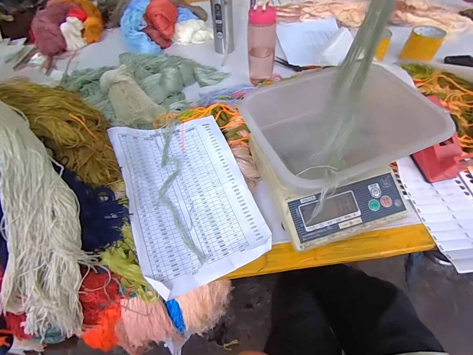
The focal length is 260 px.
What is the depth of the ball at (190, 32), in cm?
86.5
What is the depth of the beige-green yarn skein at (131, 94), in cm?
61.7
